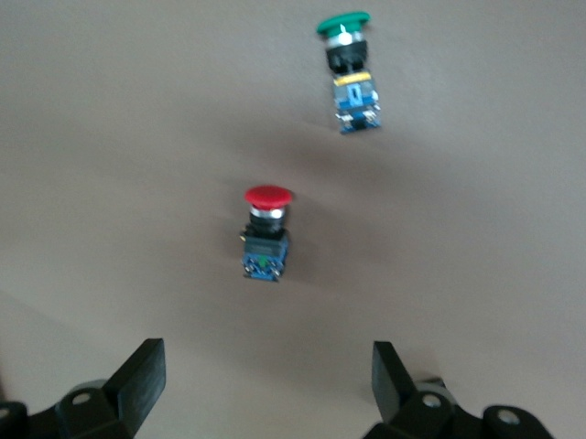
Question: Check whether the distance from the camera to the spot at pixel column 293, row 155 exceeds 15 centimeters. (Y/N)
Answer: Y

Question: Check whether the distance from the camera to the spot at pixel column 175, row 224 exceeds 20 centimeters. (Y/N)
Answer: Y

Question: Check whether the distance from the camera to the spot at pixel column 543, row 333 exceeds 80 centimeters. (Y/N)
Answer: N

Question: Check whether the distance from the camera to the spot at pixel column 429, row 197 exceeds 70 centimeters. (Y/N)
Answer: N

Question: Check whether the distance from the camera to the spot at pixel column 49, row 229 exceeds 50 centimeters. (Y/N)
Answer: N

